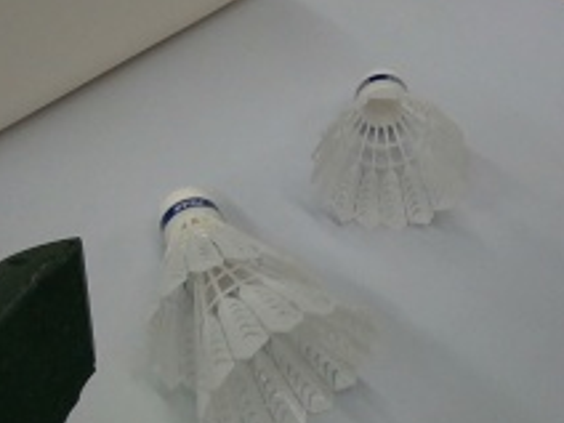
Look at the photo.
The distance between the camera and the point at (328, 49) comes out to 13 inches.
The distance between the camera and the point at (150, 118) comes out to 12 inches.
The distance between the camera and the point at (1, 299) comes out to 3 inches.
